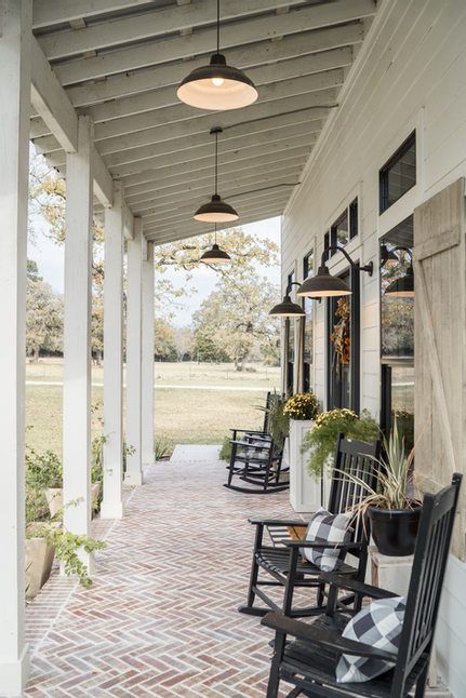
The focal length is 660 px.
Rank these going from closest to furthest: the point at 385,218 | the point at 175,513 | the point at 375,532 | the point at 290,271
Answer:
the point at 375,532
the point at 385,218
the point at 175,513
the point at 290,271

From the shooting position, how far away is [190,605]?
13.1 feet

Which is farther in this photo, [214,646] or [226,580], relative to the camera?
[226,580]

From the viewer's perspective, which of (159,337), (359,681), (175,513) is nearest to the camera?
(359,681)

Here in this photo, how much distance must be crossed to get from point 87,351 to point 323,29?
9.26 feet

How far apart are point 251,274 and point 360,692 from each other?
14.3 meters

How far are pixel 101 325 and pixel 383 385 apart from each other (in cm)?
1022

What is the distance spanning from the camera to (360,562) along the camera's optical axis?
3484 mm

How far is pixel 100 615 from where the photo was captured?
384cm

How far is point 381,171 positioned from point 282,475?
5.11 m

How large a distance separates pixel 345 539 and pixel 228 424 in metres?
11.5

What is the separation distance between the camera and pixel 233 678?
3.05 meters

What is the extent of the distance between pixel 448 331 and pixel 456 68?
3.86ft

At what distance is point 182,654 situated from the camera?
333cm

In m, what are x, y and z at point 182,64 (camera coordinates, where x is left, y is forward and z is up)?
(0.34, 4.41, 1.90)

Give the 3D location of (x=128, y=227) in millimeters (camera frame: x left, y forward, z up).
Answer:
(1202, 7590, 1394)

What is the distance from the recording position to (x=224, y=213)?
234 inches

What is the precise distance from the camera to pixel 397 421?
418 centimetres

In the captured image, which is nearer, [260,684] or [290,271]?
[260,684]

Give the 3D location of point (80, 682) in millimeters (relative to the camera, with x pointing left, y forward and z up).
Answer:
(692, 3006, -1514)

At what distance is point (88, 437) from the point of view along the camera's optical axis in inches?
183

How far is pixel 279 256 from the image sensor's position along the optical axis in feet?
51.0

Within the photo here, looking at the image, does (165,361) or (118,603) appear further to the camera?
(165,361)
